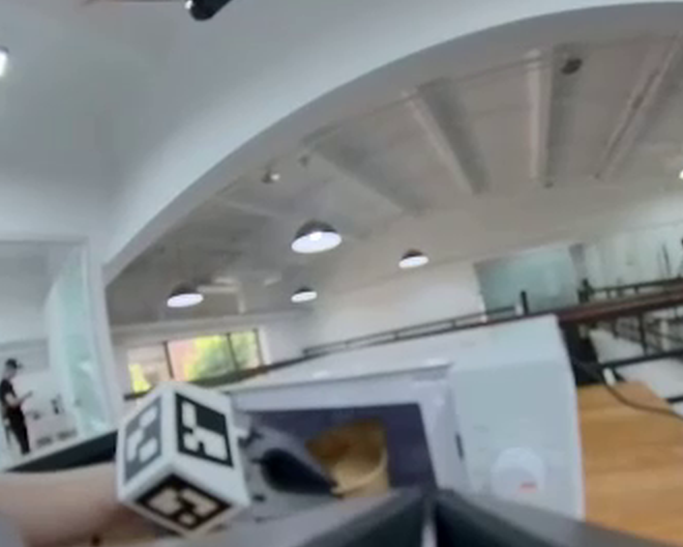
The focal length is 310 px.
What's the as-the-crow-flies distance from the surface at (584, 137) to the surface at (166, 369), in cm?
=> They're about 833.5 centimetres apart.
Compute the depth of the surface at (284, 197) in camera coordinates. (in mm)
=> 5215 millimetres or so.
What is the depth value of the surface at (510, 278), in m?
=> Roughly 4.962 metres from the viewpoint.
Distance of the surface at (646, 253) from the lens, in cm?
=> Looks like 364.3 centimetres.
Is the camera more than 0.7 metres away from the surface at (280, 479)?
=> No.
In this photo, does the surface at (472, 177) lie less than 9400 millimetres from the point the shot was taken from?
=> Yes.
